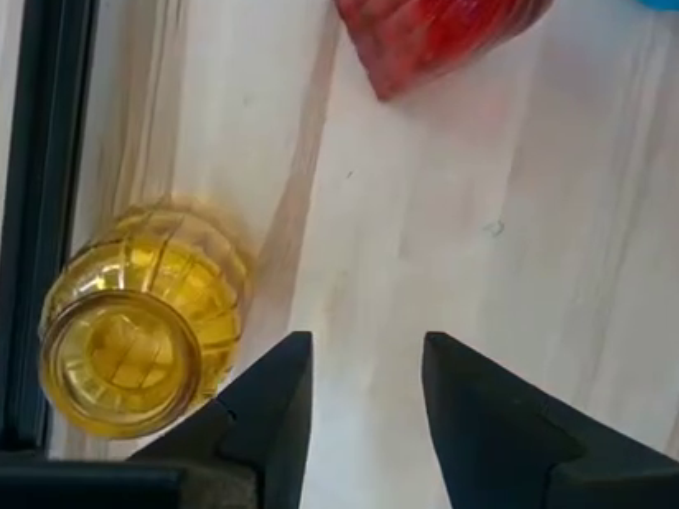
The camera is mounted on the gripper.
Please verify whether the lens is less than 6 centimetres from pixel (180, 262). (Y/N) N.
What distance is pixel (552, 359) from the camera at? 26 centimetres.
Give the 3D distance separating pixel (213, 382) and pixel (592, 224). 20 centimetres.
